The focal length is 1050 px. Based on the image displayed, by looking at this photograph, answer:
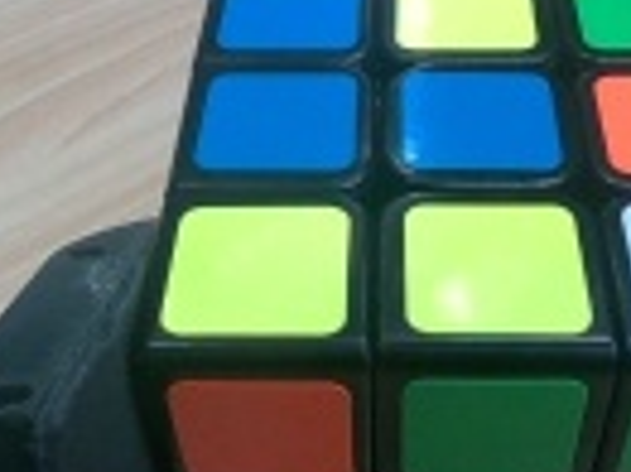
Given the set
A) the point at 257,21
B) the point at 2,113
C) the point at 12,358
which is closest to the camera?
the point at 12,358

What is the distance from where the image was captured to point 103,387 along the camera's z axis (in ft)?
0.240

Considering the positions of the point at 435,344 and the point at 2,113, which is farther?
the point at 2,113

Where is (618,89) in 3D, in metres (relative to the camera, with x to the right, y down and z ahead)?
(0.027, -0.013, 0.092)

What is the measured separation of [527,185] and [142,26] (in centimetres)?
26.6

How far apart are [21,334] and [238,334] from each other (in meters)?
0.016

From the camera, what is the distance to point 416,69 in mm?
95

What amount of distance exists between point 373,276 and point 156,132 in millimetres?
229

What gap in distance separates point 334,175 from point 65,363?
27mm

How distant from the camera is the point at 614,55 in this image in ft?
0.312

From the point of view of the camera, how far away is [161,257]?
0.080 m

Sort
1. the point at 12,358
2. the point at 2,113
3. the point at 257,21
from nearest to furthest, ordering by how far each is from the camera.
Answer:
the point at 12,358 < the point at 257,21 < the point at 2,113

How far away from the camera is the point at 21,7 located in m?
0.338

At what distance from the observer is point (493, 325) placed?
7.3cm

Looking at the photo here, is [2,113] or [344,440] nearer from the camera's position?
[344,440]

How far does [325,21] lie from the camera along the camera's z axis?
0.100 meters

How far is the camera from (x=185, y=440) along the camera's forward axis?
3.18 inches

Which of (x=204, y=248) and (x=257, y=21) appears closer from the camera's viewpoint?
(x=204, y=248)

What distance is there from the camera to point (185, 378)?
0.247ft

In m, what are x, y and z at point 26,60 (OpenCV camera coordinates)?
(-0.086, -0.053, 0.320)

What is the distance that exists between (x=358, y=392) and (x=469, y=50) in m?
0.037

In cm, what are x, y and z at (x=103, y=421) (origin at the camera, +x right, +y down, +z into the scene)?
(-1.5, 1.3, 7.3)
